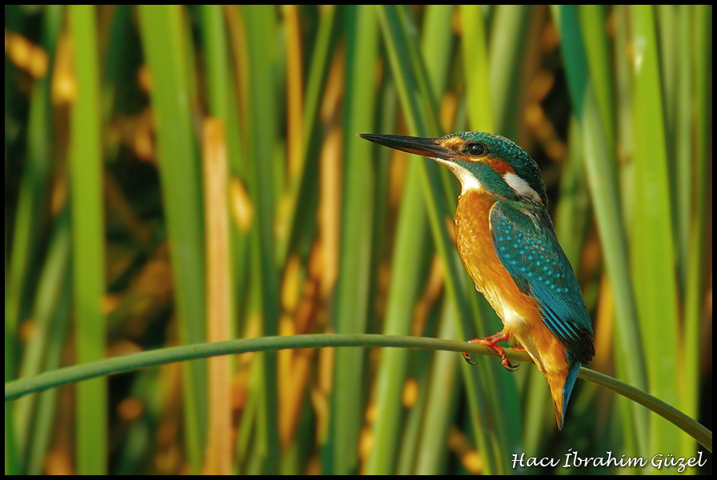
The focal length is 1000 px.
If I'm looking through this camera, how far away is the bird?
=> I'd say 39.9 centimetres.
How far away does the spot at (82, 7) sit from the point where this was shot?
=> 47.7 centimetres or so.
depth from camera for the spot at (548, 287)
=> It's 39.2 centimetres away.
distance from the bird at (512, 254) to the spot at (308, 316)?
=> Straight line: 18.5 centimetres.
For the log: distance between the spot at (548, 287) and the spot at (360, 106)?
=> I'd say 12.7 centimetres.
